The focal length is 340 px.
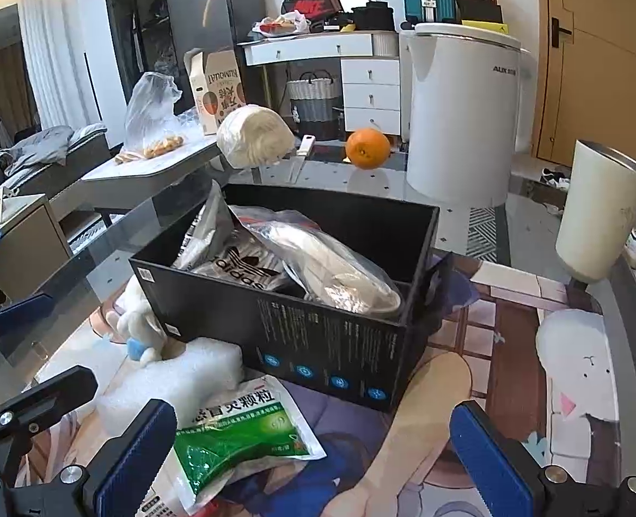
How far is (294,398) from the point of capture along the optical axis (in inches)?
7.39

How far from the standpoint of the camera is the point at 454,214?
14.54 inches

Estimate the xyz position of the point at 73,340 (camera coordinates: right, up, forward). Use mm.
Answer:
(-224, -65, 238)

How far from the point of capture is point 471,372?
0.19m

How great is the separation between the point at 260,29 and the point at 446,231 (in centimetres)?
211.1

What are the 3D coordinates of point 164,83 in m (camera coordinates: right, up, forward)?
(-0.531, 0.645, 0.985)

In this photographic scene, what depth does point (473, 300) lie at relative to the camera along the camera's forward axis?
246 millimetres

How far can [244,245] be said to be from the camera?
265 millimetres

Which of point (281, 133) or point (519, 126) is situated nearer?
point (519, 126)

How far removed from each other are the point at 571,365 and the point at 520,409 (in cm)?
6.6

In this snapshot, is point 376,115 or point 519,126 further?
point 376,115

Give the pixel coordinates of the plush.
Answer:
[140, 328]

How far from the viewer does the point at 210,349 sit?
0.19 meters

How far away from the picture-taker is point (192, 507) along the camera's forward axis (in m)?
0.11

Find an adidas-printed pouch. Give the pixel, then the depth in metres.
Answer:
(243, 266), 0.232 metres

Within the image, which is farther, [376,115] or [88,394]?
[376,115]

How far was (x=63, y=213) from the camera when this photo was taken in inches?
56.42

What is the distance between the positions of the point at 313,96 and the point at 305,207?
1993mm

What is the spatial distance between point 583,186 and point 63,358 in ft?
1.59
